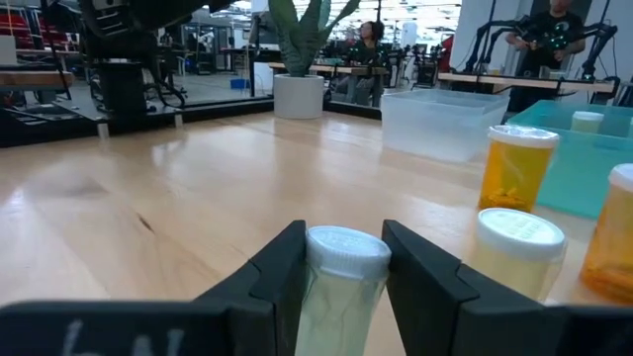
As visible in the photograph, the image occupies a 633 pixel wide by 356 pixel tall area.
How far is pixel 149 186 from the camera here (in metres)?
0.29

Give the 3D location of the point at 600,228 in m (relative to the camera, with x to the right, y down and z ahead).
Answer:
(0.154, 0.027, 0.171)

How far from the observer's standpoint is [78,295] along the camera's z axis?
0.16m

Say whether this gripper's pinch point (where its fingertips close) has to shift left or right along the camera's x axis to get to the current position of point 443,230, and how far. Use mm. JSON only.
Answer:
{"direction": "right", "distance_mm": 80}

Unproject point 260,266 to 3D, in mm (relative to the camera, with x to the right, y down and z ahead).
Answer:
(-12, 19, 69)

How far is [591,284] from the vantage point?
0.18 m

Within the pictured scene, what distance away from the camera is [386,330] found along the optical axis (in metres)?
0.14

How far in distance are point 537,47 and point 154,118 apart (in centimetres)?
304.1

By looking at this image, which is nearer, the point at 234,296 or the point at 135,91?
the point at 234,296

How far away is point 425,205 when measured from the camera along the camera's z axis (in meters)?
0.27

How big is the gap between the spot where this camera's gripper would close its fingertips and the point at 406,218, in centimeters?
15.0

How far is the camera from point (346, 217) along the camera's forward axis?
9.72 inches

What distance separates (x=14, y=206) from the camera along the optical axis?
0.824 feet

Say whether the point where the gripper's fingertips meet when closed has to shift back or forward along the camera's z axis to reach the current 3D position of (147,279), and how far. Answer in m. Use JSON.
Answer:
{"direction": "forward", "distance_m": 0.065}

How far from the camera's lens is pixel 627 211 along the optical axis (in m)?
0.16

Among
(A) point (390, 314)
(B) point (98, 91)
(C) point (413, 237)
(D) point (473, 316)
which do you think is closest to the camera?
(D) point (473, 316)

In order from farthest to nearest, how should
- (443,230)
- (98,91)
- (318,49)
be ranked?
(318,49), (98,91), (443,230)

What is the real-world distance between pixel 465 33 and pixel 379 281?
12.667ft

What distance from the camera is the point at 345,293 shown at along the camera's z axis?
0.293 ft

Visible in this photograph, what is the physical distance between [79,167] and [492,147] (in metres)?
0.40

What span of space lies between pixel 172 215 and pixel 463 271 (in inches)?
8.90

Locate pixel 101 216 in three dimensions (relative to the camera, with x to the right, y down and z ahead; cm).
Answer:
(-16.4, 2.8, 23.9)

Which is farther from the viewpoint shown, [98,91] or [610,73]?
[610,73]

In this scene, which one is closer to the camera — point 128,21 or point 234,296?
point 234,296

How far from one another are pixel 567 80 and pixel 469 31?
1.19 m

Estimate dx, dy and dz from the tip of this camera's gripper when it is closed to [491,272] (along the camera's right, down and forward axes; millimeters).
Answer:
(50, 14, 2)

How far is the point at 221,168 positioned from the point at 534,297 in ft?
0.98
